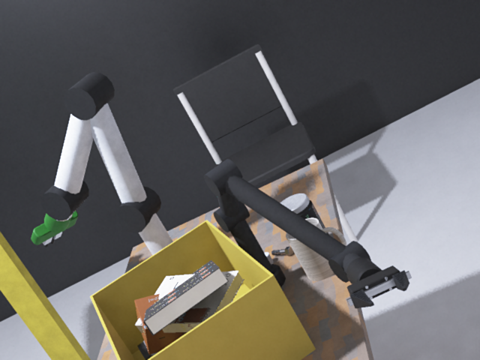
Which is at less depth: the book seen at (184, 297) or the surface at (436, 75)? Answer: the book seen at (184, 297)
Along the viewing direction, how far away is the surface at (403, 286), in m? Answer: about 1.15 meters
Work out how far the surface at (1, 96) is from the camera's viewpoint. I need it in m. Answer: about 3.91 meters
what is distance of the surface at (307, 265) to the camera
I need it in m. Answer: about 1.55 meters
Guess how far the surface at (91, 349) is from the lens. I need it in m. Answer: about 3.48 meters
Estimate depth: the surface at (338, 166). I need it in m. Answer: about 3.92 meters
